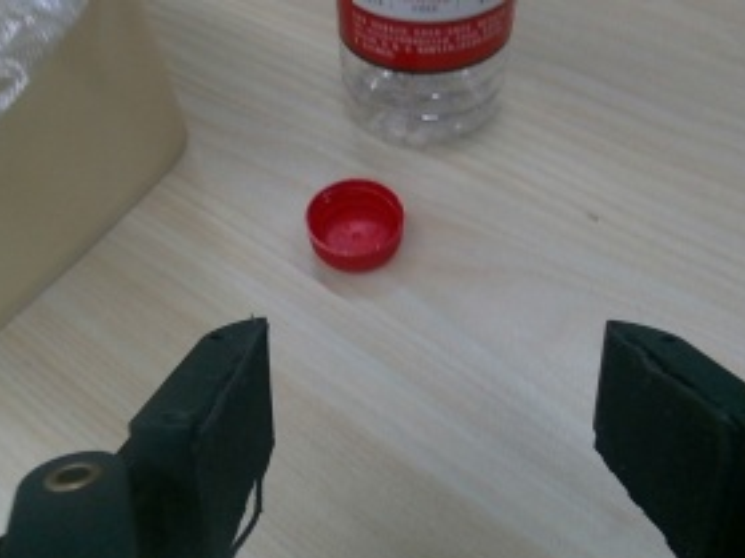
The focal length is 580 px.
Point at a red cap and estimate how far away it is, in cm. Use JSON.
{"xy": [353, 225], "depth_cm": 20.4}
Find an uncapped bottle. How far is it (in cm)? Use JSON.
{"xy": [425, 68], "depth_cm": 18.9}
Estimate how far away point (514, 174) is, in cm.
21.7
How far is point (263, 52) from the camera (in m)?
0.26
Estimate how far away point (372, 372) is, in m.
0.18
